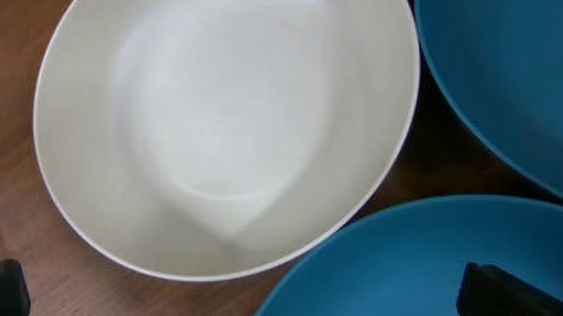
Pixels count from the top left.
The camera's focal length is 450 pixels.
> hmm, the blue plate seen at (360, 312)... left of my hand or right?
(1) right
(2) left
1
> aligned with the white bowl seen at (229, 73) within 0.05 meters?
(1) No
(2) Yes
2
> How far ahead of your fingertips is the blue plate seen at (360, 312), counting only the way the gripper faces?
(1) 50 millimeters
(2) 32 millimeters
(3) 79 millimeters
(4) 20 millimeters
3
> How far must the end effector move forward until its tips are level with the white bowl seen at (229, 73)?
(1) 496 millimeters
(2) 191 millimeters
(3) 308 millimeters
2
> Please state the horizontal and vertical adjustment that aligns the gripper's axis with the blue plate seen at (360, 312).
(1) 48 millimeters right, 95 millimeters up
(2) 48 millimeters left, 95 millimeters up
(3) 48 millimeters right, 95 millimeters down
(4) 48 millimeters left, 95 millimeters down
3
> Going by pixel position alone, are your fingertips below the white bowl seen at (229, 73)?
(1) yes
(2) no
1
